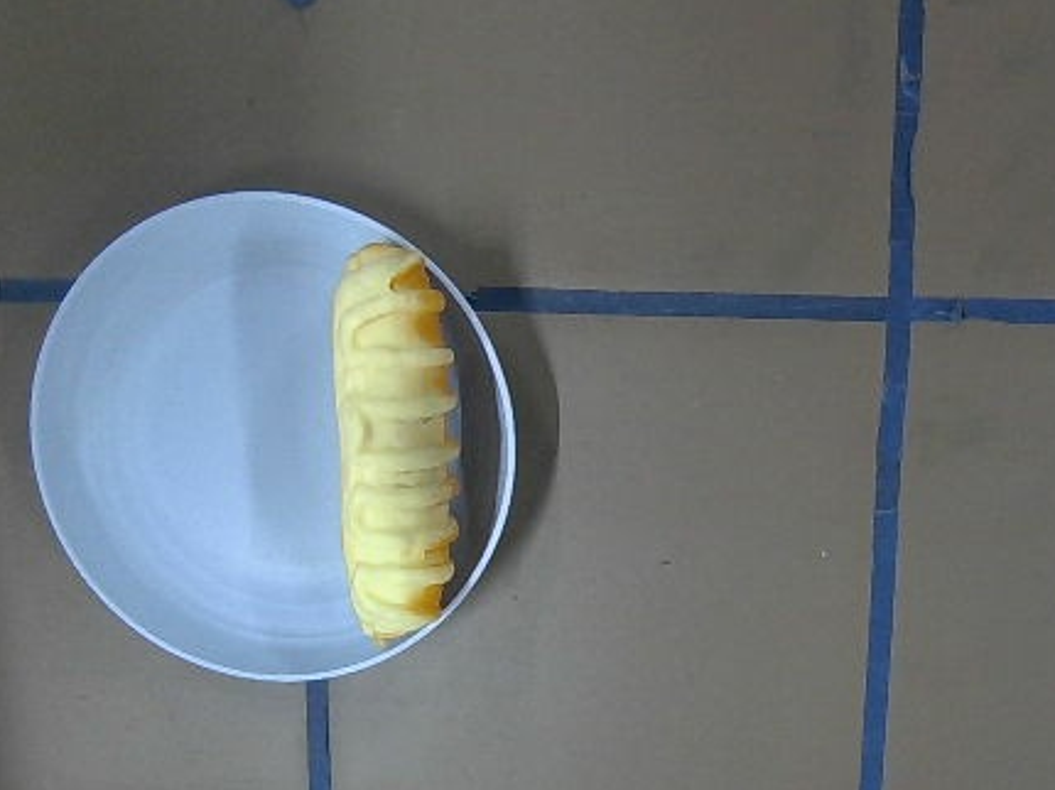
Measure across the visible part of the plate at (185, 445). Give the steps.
Actual size ≈ 20.0 cm
Edges: (272, 192), (272, 678)
Size in the image = 678 - 192 = 486 px
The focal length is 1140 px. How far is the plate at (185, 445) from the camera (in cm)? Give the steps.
Distance from the camera = focal length * actual size / size in the image = 1140 * 20.0 / 486 = 46.9 cm
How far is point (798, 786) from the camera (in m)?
0.503
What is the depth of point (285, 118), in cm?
46.9
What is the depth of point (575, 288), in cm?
47.4
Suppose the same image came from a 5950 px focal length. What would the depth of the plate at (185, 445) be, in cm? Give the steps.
Distance from the camera = focal length * actual size / size in the image = 5950 * 20.0 / 486 = 244.9 cm
